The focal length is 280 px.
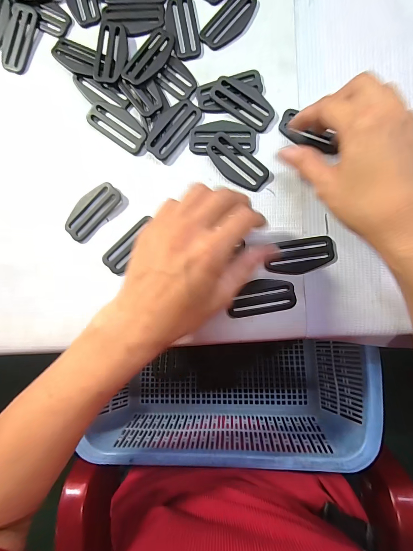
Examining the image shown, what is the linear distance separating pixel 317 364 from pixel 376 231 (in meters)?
0.287

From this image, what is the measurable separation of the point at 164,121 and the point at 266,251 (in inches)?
6.01

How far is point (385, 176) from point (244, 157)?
122mm

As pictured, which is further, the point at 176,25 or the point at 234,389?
the point at 234,389

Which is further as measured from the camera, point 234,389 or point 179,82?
point 234,389

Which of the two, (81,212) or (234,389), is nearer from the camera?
(81,212)

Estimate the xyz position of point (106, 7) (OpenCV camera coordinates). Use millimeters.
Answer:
(-95, -257, 270)

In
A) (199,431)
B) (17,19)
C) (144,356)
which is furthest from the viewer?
(199,431)

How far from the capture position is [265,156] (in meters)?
0.254

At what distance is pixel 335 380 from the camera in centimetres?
36.5

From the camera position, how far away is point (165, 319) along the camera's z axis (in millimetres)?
174

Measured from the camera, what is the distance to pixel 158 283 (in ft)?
0.562

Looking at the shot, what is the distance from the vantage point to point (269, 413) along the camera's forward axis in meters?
0.407

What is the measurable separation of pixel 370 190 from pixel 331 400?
1.002ft

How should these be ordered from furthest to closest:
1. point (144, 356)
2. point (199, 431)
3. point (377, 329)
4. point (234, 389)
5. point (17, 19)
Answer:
1. point (234, 389)
2. point (199, 431)
3. point (17, 19)
4. point (377, 329)
5. point (144, 356)

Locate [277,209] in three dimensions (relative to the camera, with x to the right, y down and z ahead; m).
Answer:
(0.064, -0.059, 0.251)

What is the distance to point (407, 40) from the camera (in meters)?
0.247

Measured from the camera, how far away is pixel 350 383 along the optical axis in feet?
1.105

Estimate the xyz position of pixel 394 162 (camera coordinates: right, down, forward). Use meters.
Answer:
(0.109, -0.066, 0.163)

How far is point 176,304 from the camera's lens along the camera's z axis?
0.172 m

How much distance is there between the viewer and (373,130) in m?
0.167

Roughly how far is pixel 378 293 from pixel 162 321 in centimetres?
18.6

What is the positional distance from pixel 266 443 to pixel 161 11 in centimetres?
46.5
